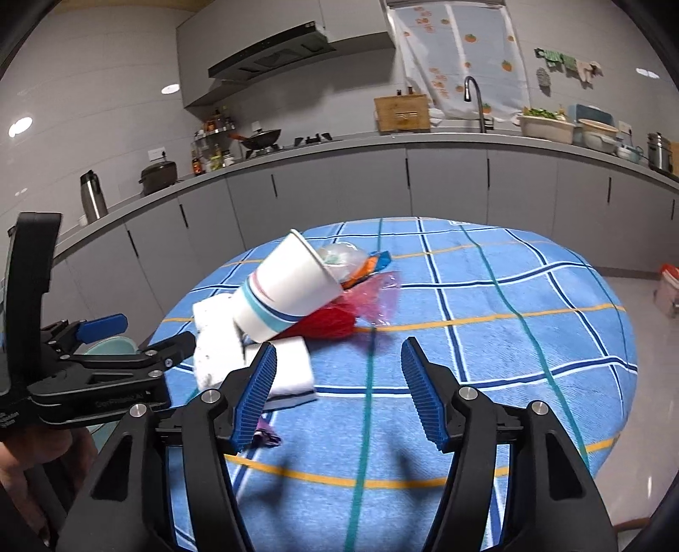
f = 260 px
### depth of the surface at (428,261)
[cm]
About 35.8 cm

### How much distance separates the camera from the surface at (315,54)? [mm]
About 1408 mm

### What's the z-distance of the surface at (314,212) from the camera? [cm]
About 156.9 cm

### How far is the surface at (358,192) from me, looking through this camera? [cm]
About 140.8 cm

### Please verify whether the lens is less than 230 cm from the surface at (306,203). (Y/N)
Y

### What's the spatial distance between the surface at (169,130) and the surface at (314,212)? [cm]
About 150.6 cm

